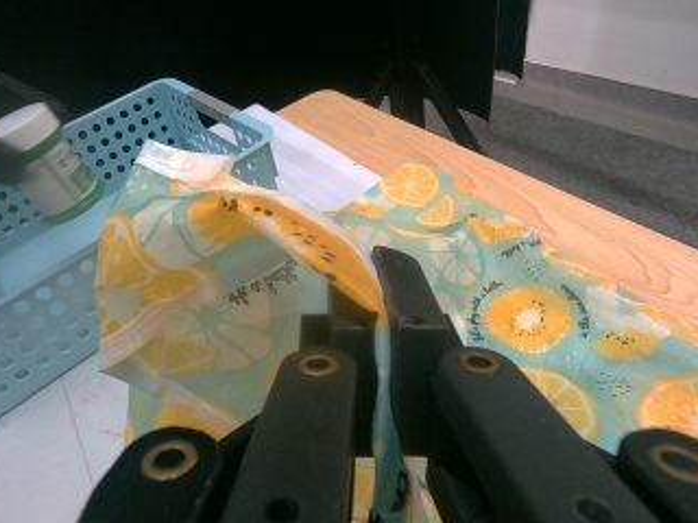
Query: Out of the spot at pixel <566, 310> and the spot at pixel <83, 27>, which one is the farther away? Tell me briefly.
Result: That's the spot at pixel <83, 27>.
Query: dist the spot at pixel <177, 25> to the spot at pixel <622, 79>? Tell me briefly.
Result: The distance is about 130.0 cm.
Query: Okay, how far behind the spot at pixel <177, 25> does the spot at pixel <622, 79> sit? Tell me briefly.
Result: Estimated 42.5 cm.
Query: For the log: distance between the spot at pixel <356, 306> and the spot at pixel <83, 27>? Tell me briefly.
Result: 114.9 cm
Query: What's the length of the vector from the spot at pixel <566, 310> to the spot at pixel <162, 49>? Tell me briefly.
Result: I'd say 109.3 cm.
Query: Looking at this photo, what's the depth of the spot at pixel <214, 343>? Tell me briefly.
Result: Looks like 12.9 cm.
